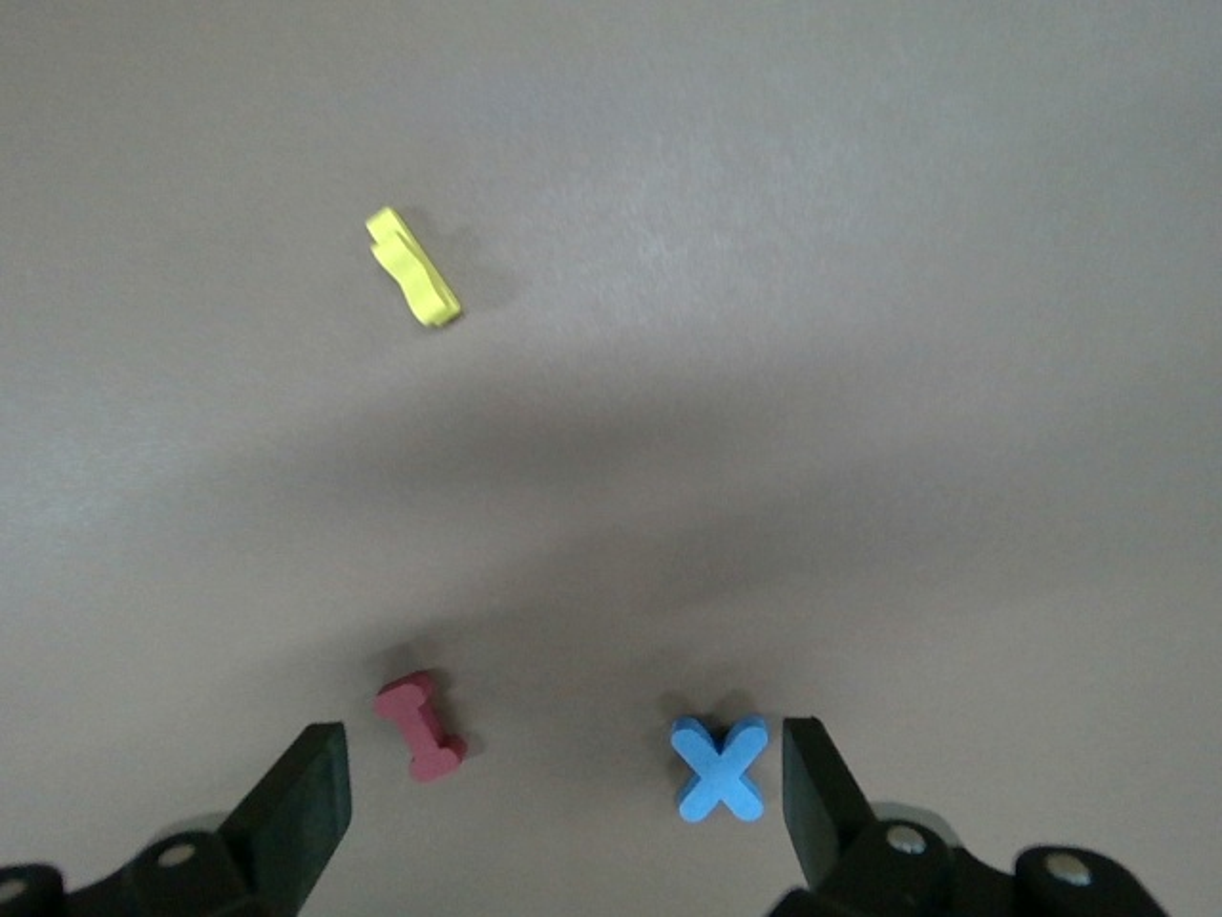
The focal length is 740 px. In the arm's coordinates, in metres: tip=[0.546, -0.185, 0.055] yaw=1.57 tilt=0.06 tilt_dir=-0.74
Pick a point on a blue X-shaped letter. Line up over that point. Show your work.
Blue X-shaped letter: pixel (718, 782)
Spot straight below the gripper: (585, 628)
Error right in the picture ≈ 0.040 m
Error up in the picture ≈ -0.048 m
Picture right, in the arm's axes = (cos(yaw), sin(yaw)) = (cos(1.57), sin(1.57)) = (0.001, 1.000)
Picture up, in the arm's axes = (-sin(yaw), cos(yaw)) = (-1.000, 0.001)
Move = error right · picture right + error up · picture up = 0.040 · (0.001, 1.000) + (-0.048) · (-1.000, 0.001) = (0.048, 0.040) m
Goal = tip + move = (0.546, -0.185) + (0.048, 0.040) = (0.594, -0.145) m
Distance to move = √(0.048² + 0.040²) = 0.062 m
Lined up already (within 0.02 m)? 0.062 ≥ 0.02, so no
